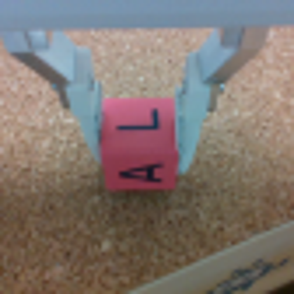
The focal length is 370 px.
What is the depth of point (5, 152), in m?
0.208
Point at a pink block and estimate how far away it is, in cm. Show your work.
Location: (138, 152)
Edges: (140, 99), (140, 187)
Span in pixels = 187 − 99 = 88 px
Actual span ≈ 4.4 cm
Depth = focal length × actual span / span in pixels = 370 × 4.4 / 88 = 18.5 cm
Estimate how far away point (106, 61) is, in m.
0.253
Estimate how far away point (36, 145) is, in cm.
21.1
